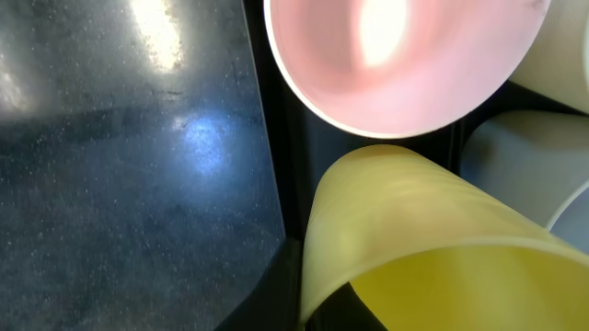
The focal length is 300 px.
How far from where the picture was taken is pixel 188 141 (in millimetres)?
185

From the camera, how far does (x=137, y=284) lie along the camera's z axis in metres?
0.23

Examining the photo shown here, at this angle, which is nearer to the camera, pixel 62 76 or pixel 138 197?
pixel 62 76

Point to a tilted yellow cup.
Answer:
(415,248)

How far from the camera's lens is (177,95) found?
0.17 metres

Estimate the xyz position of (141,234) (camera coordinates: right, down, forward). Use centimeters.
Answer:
(-10.3, 4.8, 20.9)

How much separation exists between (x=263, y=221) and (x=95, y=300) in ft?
0.49

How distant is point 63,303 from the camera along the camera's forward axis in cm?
23.2

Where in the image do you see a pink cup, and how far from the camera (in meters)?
(404, 55), 0.154 meters

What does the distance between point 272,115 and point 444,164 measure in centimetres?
10.5

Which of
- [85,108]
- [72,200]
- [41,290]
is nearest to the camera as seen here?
[85,108]

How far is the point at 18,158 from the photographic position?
188mm

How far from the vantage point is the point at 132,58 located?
16.7 centimetres

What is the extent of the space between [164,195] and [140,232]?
3.6 centimetres

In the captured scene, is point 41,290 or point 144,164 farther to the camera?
point 41,290

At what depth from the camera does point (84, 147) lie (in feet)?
0.61

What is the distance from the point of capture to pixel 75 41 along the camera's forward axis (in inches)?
6.40

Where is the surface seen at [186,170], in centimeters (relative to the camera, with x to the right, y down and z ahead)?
(-6.6, 0.3, 19.2)

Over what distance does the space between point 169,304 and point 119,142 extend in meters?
0.13
